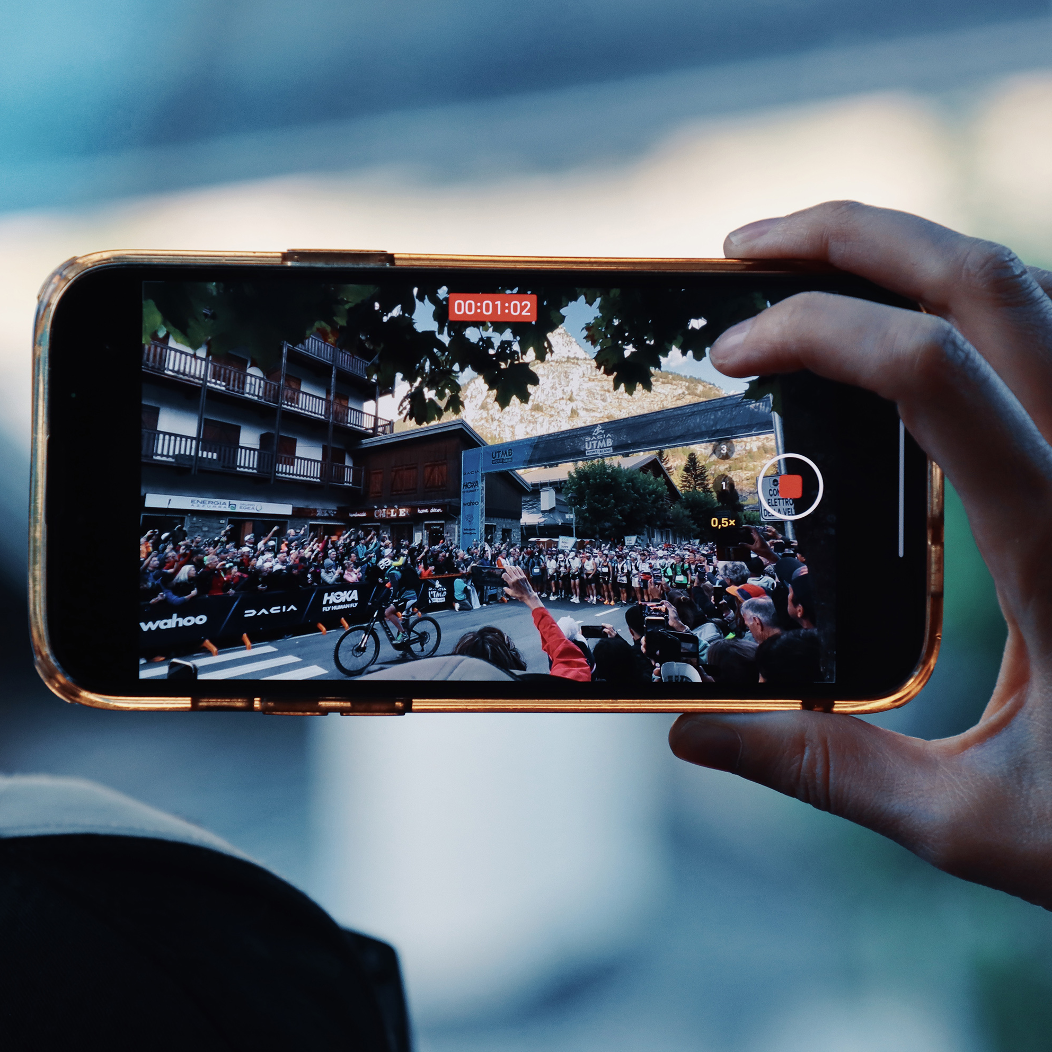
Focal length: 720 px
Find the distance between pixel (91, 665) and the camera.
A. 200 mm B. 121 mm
B
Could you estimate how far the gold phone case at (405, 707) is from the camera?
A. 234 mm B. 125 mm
B
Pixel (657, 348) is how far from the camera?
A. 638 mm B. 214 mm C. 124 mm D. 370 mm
C
